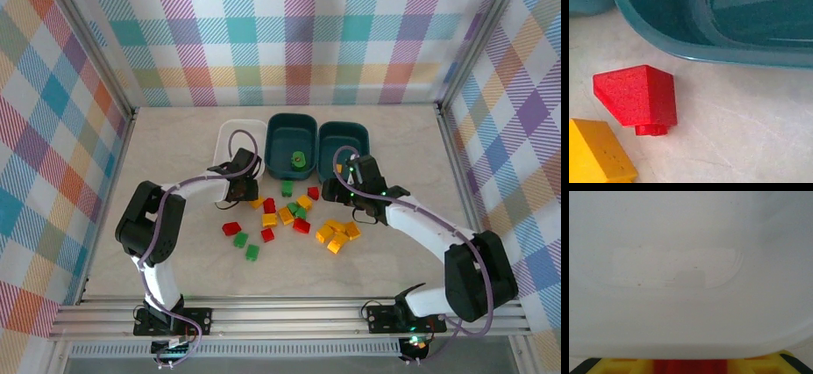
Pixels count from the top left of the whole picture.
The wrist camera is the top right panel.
> Is the breadth of the red brick near (639, 96) smaller than 4 inches?
yes
